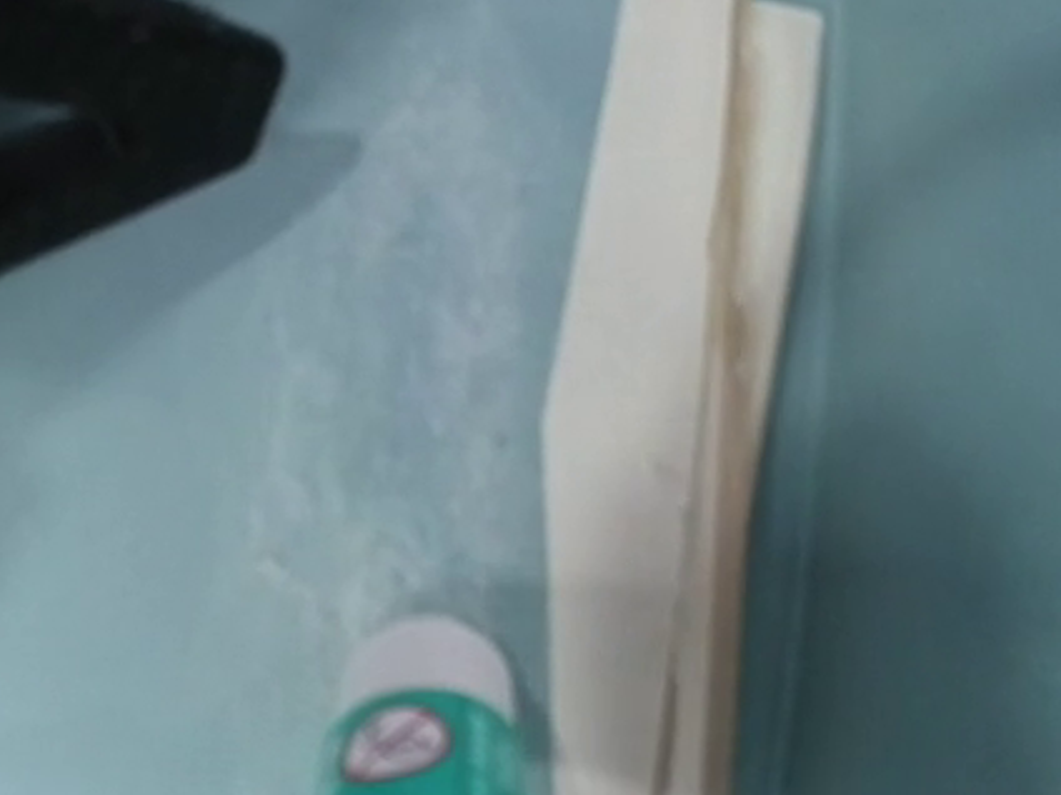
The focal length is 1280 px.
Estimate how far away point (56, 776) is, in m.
0.134
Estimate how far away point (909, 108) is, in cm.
12.5
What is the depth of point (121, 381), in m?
0.135
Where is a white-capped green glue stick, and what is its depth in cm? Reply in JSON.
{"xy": [419, 751], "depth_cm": 10.2}
